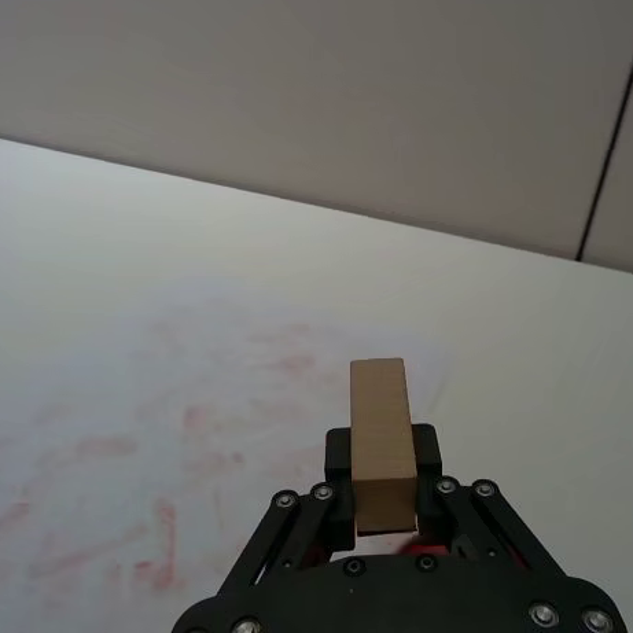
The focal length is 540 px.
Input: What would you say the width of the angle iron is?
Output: Angle iron not visible
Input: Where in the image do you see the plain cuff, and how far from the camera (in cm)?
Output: Plain cuff not visible
